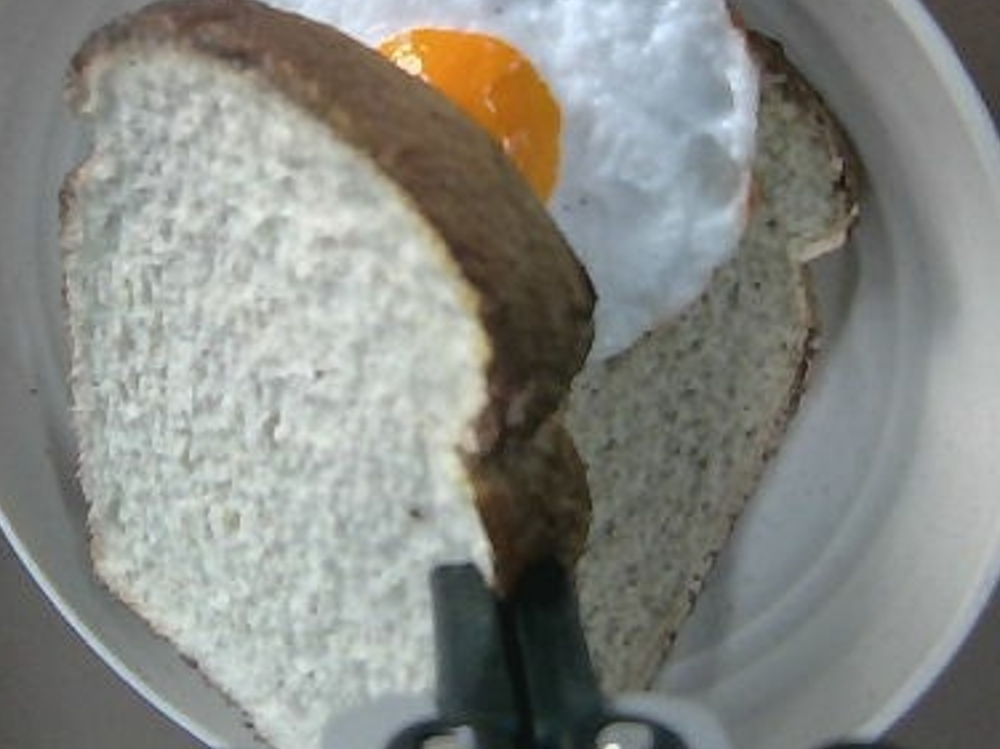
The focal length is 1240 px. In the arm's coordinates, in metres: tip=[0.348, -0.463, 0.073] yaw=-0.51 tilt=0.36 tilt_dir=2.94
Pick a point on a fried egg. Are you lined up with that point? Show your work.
Fried egg: pixel (534, 78)
Going straight down, the gripper lands at: (591, 458)
Gap right in the image ≈ -0.006 m
Gap up in the image ≈ 0.068 m
Image right, in the arm's axes = (cos(yaw), sin(yaw)) = (cos(-0.51), sin(-0.51)) = (0.873, -0.488)
Image up, in the arm's axes = (-sin(yaw), cos(yaw)) = (0.488, 0.873)
Move = gap right × image right + gap up × image up = -0.006 × (0.873, -0.488) + 0.068 × (0.488, 0.873) = (0.028, 0.062) m
Target = tip + move = (0.348, -0.463) + (0.028, 0.062) = (0.376, -0.401) m
Length of the move = √(0.028² + 0.062²) = 0.068 m
Lined up (within 0.02 m)? 0.068 ≥ 0.02, so no
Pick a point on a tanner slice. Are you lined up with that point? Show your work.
Tanner slice: pixel (721, 411)
Going straight down, the gripper lands at: (591, 458)
Gap right in the image ≈ 0.022 m
Gap up in the image ≈ 0.012 m
Image right, in the arm's axes = (cos(yaw), sin(yaw)) = (cos(-0.51), sin(-0.51)) = (0.873, -0.488)
Image up, in the arm's axes = (-sin(yaw), cos(yaw)) = (0.488, 0.873)
Move = gap right × image right + gap up × image up = 0.022 × (0.873, -0.488) + 0.012 × (0.488, 0.873) = (0.025, 0.000) m
Target = tip + move = (0.348, -0.463) + (0.025, 0.000) = (0.373, -0.463) m
Length of the move = √(0.025² + 0.000²) = 0.025 m
Lined up (within 0.02 m)? 0.025 ≥ 0.02, so no
